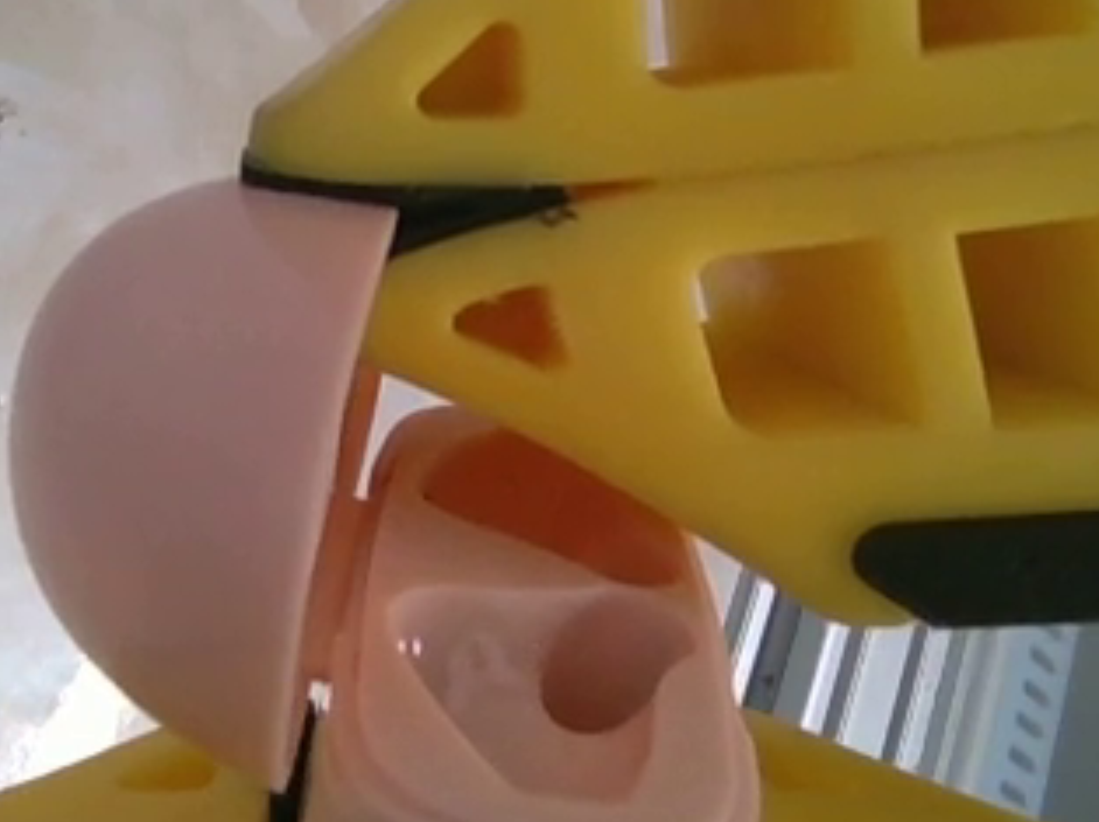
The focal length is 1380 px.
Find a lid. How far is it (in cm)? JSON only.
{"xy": [194, 393], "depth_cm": 6.5}
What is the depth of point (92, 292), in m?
0.068
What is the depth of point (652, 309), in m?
0.072
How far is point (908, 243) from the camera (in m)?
0.068
